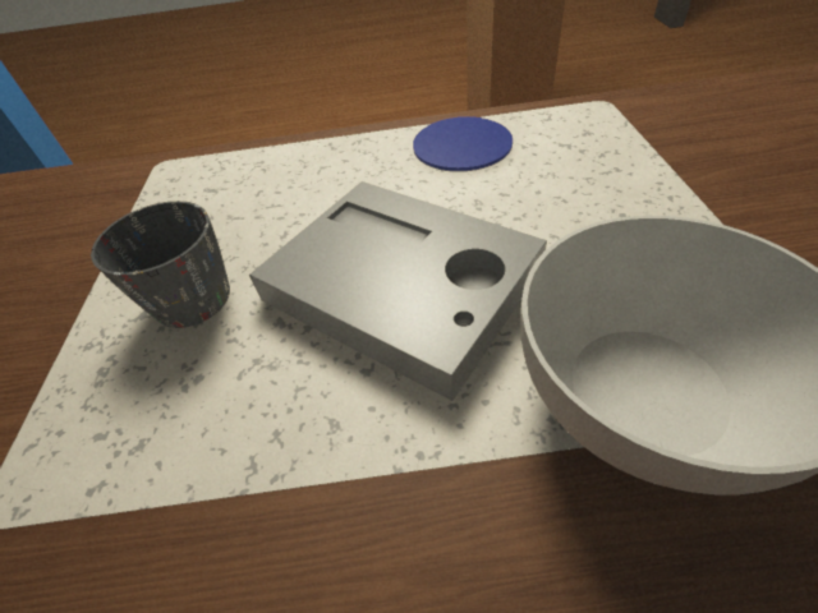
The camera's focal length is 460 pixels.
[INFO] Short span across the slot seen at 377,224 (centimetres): 2
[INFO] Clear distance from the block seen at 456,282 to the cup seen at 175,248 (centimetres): 2
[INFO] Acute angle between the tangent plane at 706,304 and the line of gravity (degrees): 36
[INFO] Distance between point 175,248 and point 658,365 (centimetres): 31
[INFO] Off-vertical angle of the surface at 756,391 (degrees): 50
